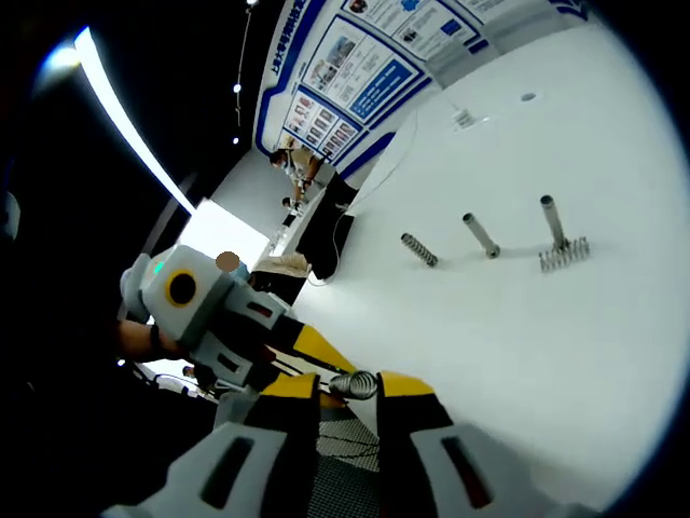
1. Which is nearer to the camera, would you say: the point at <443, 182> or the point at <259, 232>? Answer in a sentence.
Weighing the point at <443, 182> against the point at <259, 232> for camera distance, the nearer is the point at <443, 182>.
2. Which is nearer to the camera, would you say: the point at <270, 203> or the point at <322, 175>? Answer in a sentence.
Weighing the point at <270, 203> against the point at <322, 175> for camera distance, the nearer is the point at <322, 175>.
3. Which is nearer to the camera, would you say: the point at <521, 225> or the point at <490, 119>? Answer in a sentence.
Weighing the point at <521, 225> against the point at <490, 119> for camera distance, the nearer is the point at <521, 225>.
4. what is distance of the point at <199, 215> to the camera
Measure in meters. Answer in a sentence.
The distance between the lens and the point at <199, 215> is 3.66 metres.
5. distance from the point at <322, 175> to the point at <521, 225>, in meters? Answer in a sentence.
Going straight from the point at <322, 175> to the point at <521, 225> covers 2.35 metres.
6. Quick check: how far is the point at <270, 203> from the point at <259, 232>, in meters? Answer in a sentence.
distance from the point at <270, 203> to the point at <259, 232> is roughly 0.64 metres
